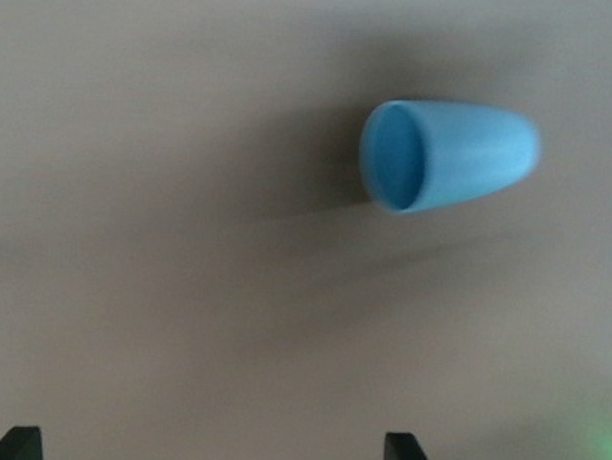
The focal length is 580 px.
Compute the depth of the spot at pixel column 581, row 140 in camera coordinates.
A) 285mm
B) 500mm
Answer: B
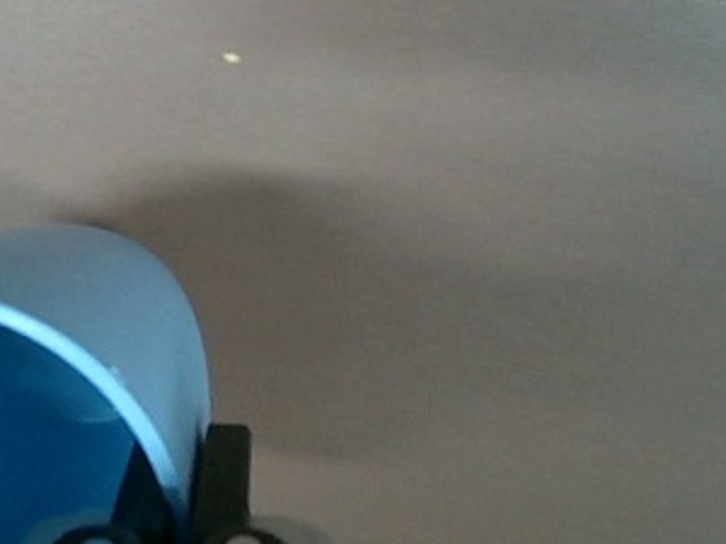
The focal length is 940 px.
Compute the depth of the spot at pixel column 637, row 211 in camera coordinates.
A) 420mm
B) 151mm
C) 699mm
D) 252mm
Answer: D
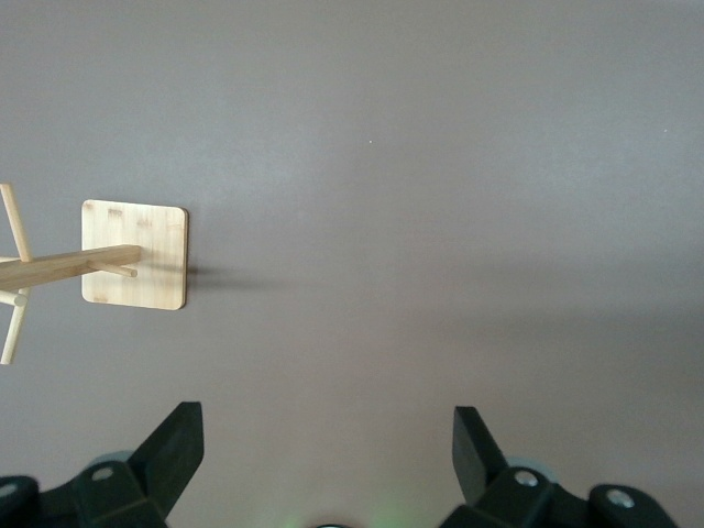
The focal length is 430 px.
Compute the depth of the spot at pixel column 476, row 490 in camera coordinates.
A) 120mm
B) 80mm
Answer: A
